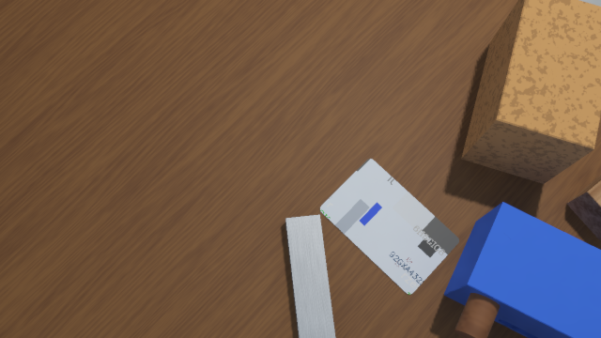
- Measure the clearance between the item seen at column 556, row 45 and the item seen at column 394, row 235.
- roughly 4.5 cm
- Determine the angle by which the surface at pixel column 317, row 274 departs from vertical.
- roughly 90 degrees
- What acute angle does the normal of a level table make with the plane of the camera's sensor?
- roughly 73 degrees
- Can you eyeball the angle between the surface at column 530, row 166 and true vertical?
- roughly 0 degrees
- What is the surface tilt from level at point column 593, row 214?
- roughly 90 degrees
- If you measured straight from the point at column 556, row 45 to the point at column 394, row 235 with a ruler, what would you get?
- roughly 16.2 cm
